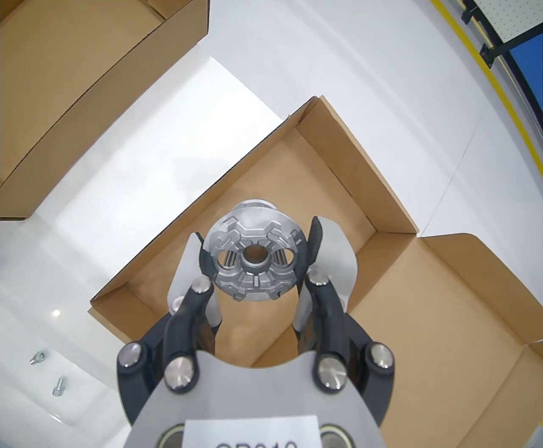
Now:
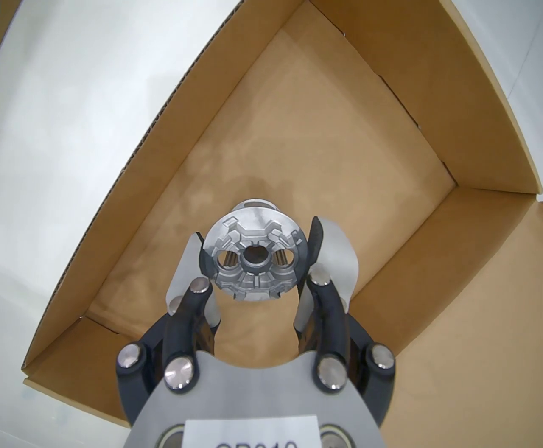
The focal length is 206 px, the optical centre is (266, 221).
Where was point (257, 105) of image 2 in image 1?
[265, 172]
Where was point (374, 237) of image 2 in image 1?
hidden
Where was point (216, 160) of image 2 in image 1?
[239, 197]
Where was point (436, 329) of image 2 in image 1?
[361, 310]
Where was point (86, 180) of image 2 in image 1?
[159, 196]
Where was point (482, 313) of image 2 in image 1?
[390, 303]
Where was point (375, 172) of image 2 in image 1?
[327, 217]
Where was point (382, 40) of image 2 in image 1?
[329, 151]
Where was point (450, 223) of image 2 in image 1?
[372, 252]
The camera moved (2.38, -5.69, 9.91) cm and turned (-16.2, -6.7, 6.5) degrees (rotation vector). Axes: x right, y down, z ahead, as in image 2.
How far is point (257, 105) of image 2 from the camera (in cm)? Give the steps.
Same point in image 1: (265, 172)
Lens distortion: small
With the camera's turn undone = (265, 172) rotated by (16.2, 6.7, -6.5) degrees = (281, 103)
Parallax in x = 281 - 257 = 24 px
Pixels from centre = 281 - 266 = 15 px
Depth = (focal length * move right - pixels from centre * move ahead) / parallax = (206 * 2.38 - 15 * 9.91) / 24 = (490.28 - 148.65) / 24 = 341.63 / 24 = 14.2 cm
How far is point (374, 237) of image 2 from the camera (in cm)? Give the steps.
Same point in image 1: hidden, so can't triangulate
Depth ≈ 18.7 cm
